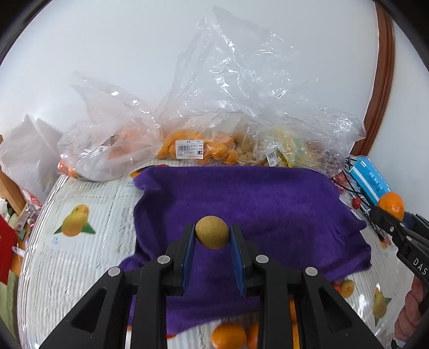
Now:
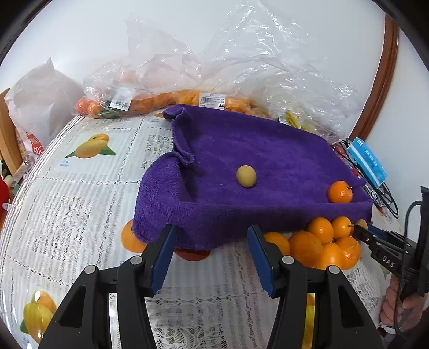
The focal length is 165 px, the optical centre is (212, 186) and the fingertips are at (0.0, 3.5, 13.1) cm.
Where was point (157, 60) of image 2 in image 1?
[117, 120]
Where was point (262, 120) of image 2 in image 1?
[244, 169]
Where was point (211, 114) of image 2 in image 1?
[185, 173]
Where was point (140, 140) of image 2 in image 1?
[115, 214]
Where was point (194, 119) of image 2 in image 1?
[166, 183]
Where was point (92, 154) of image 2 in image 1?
[76, 231]
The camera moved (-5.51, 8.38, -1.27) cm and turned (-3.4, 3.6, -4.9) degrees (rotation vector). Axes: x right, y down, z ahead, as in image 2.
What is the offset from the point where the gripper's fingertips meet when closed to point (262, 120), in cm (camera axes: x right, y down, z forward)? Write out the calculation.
In image 1: (244, 169)
Lens distortion: too large to triangulate
Depth by eye ≈ 28.6 cm
Right of the camera ≈ 9.5 cm
Down from the camera ≈ -12.4 cm
Offset = (right, down, depth) − fingertips = (9.5, -12.4, 28.6) − (0.0, 3.5, 13.1) = (9.5, -15.9, 15.5) cm
Between the fingers? no
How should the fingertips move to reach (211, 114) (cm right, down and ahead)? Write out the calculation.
In image 1: (185, 173)
Lens distortion: too large to triangulate
Depth by eye ≈ 26.1 cm
Right of the camera ≈ -0.1 cm
Down from the camera ≈ -12.1 cm
Offset = (right, down, depth) − fingertips = (-0.1, -12.1, 26.1) − (0.0, 3.5, 13.1) = (-0.1, -15.6, 13.0) cm
Between the fingers? no
